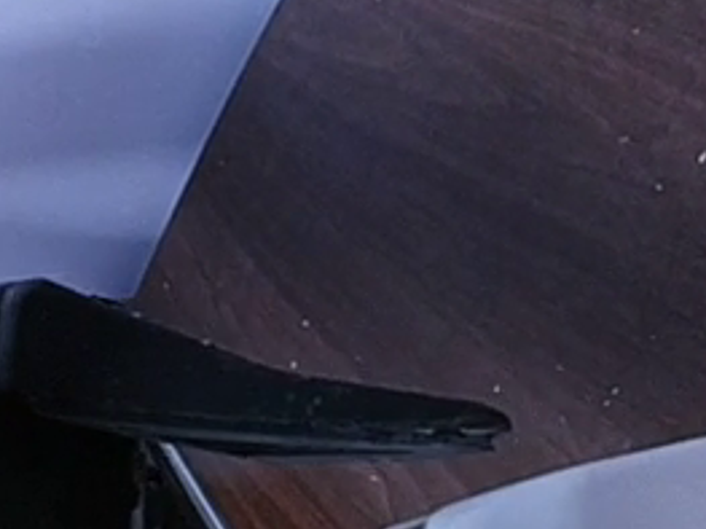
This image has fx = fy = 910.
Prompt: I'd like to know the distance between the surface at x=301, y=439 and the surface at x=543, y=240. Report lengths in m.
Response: 0.257 m

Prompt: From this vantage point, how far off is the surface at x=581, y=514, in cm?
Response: 11.1 cm

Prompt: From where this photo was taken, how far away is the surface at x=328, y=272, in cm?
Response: 48.0 cm

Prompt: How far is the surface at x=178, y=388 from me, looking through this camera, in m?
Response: 0.135 m

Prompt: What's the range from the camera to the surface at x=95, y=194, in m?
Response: 0.677 m

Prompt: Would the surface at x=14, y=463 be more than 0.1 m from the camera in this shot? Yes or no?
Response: yes

